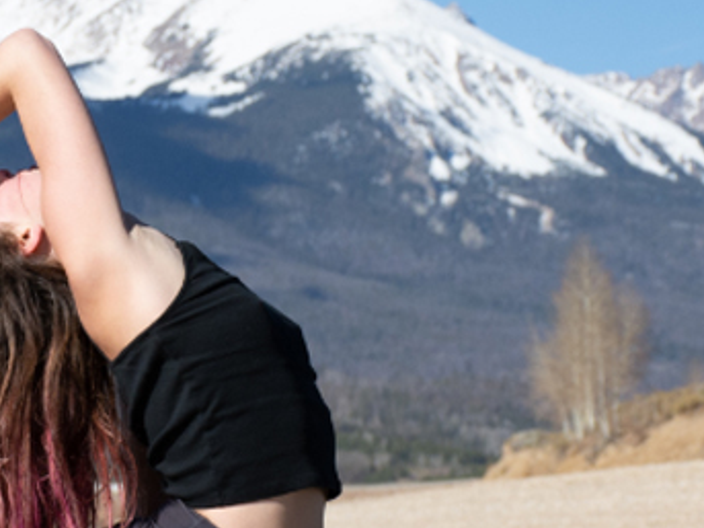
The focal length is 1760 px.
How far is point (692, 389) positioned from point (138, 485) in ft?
233

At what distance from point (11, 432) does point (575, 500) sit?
49.8 m

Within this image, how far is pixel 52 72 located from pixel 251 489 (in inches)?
45.4

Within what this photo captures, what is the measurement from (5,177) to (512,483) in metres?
56.8

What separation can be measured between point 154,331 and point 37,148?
0.55 m

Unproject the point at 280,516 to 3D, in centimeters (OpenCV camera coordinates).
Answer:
(-18, 63, 438)

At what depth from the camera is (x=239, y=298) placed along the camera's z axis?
4.28 meters

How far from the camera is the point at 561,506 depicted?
2073 inches

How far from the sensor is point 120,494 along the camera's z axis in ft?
15.0

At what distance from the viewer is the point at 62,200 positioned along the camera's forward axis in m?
4.19

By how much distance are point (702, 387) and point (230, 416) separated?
72.9 m

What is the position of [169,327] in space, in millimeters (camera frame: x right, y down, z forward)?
(-438, 153, 4198)

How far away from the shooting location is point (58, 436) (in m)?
4.39

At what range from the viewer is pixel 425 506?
5911cm

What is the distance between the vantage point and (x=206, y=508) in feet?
14.3

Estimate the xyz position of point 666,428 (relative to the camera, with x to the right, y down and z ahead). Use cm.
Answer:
(1156, 609, 6673)

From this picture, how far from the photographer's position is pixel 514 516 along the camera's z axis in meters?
52.5

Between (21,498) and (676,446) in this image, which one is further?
(676,446)

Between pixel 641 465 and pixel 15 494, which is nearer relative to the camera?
pixel 15 494

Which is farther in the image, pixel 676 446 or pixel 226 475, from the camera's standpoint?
pixel 676 446

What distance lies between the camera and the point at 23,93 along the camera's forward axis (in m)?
4.40
